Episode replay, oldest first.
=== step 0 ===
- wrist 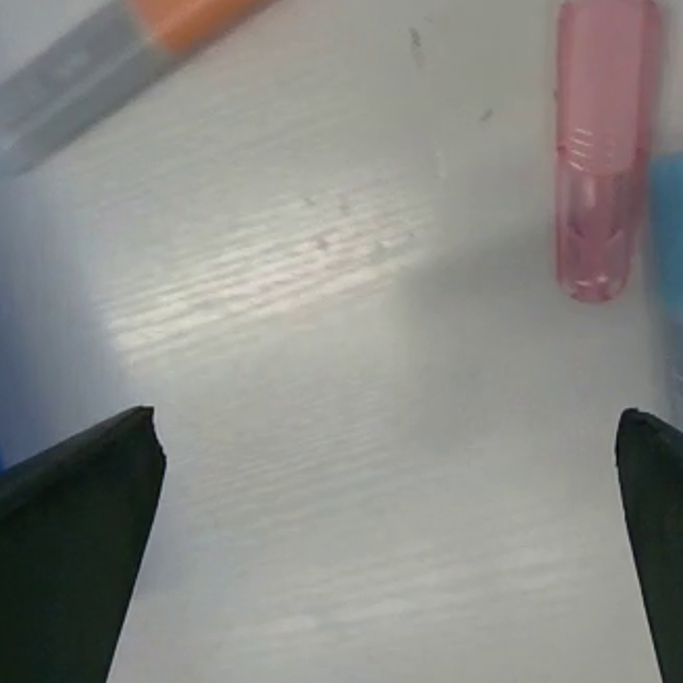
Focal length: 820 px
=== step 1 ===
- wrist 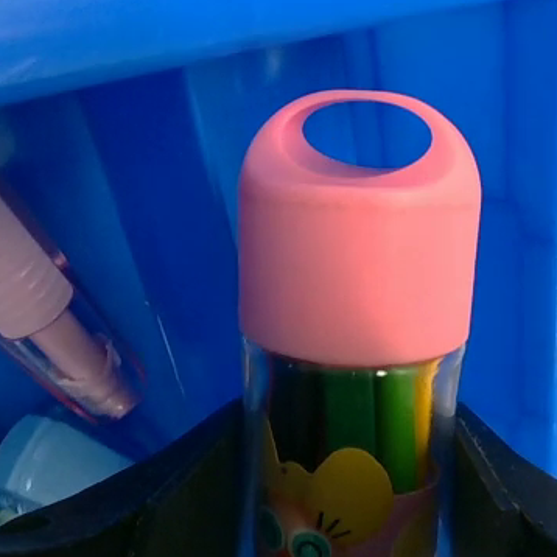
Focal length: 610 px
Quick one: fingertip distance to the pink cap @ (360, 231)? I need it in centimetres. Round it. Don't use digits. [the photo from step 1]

Seven centimetres

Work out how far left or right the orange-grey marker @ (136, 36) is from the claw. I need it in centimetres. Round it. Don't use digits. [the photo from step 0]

Left eight centimetres

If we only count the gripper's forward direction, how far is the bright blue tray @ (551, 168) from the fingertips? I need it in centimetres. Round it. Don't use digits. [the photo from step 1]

Four centimetres

